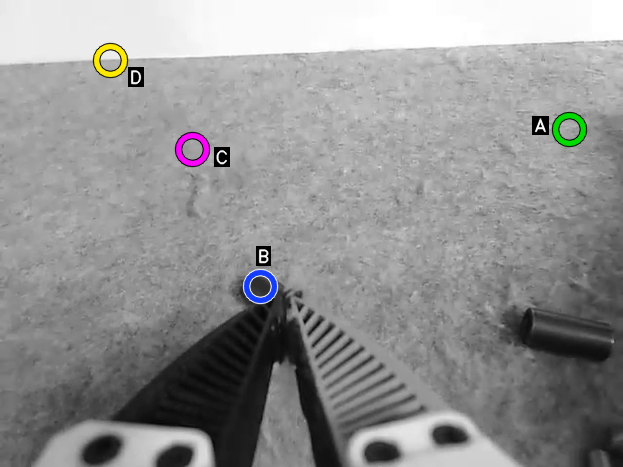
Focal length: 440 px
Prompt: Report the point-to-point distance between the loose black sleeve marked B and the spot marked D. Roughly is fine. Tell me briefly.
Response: Just about 0.32 meters.

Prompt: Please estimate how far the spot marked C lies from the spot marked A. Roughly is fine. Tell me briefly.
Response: Close to 0.27 meters.

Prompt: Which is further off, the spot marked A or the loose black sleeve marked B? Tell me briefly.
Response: The spot marked A lies farther out.

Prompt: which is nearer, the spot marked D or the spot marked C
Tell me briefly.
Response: It's the spot marked C.

